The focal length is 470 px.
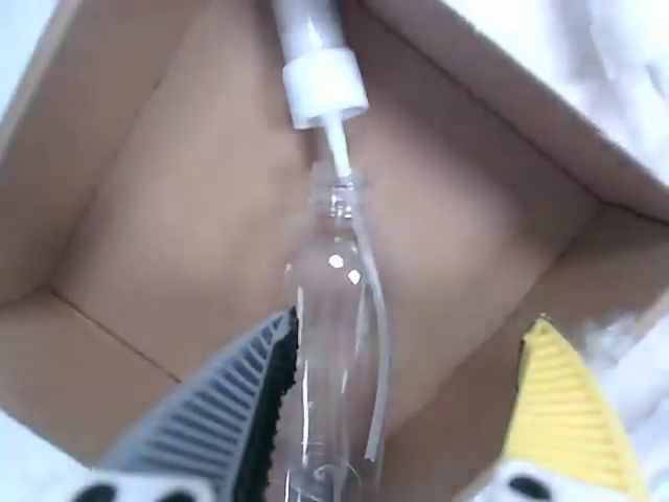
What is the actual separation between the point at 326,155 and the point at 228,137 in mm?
37

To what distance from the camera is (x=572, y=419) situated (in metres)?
0.087

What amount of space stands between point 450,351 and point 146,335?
121mm

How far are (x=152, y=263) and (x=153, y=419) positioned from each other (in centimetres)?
11.1

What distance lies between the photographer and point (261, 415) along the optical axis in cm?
9.8

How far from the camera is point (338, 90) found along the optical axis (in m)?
0.146

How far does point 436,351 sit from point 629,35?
124 millimetres

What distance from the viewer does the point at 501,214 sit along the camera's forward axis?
0.167 m

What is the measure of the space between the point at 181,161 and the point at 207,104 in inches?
0.92

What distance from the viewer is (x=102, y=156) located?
0.562 feet

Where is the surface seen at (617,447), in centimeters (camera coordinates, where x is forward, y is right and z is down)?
(8.0, 4.8, 3.3)

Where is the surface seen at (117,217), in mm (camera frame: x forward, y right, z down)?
(184, -85, -13)

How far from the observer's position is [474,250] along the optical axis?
171 mm

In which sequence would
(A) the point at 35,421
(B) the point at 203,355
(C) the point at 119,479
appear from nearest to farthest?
1. (C) the point at 119,479
2. (A) the point at 35,421
3. (B) the point at 203,355

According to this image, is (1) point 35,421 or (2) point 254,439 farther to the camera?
(1) point 35,421

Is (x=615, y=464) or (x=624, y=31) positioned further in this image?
(x=624, y=31)

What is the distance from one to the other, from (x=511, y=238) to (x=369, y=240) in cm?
5.1

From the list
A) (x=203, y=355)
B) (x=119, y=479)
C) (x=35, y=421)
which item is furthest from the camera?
(x=203, y=355)

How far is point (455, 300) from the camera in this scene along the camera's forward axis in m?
0.176

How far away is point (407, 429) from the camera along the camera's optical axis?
18.5 cm

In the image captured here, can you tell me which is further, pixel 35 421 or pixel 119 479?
pixel 35 421

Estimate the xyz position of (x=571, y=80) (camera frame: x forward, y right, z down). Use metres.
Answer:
(0.152, 0.075, -0.055)

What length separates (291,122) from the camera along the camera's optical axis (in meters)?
0.170
